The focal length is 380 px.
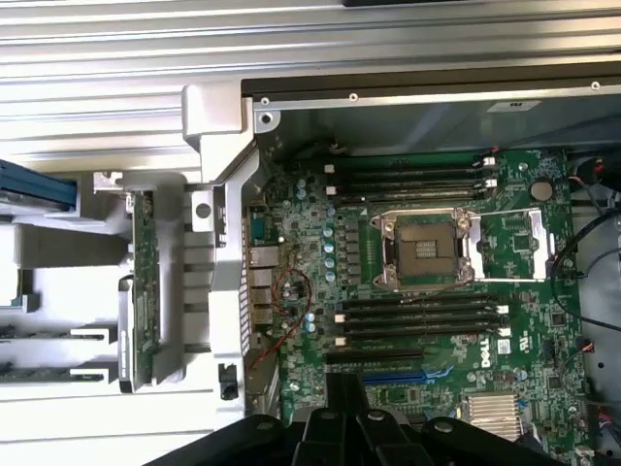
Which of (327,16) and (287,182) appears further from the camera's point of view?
(327,16)

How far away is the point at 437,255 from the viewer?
14.17 inches

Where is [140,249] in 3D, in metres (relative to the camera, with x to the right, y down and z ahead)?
(-0.137, 0.010, 0.307)

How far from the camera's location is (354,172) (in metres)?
0.363

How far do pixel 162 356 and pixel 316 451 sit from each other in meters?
0.302

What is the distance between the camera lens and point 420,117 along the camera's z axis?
25.8 centimetres

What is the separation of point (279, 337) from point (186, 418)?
126 millimetres

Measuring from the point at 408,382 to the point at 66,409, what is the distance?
0.334 meters

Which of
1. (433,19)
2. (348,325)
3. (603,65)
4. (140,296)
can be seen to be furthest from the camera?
(433,19)

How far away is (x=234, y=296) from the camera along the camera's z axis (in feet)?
0.687

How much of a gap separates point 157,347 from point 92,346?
0.238 ft

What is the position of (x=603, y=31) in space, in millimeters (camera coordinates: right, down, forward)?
(297, -209, 383)

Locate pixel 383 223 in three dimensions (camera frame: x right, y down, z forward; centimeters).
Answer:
(7.0, -1.3, 36.0)

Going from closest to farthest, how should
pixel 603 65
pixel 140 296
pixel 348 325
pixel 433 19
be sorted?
pixel 603 65, pixel 140 296, pixel 348 325, pixel 433 19

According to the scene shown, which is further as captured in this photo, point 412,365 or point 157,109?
point 157,109

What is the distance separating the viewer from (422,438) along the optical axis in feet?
0.326

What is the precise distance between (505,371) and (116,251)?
15.21 inches

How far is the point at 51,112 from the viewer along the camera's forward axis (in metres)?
0.393

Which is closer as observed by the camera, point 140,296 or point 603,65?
point 603,65

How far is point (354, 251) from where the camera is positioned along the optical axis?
0.356 meters

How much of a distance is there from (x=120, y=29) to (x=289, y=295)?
331 millimetres

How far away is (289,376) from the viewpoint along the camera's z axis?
357mm

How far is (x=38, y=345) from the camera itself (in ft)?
1.215
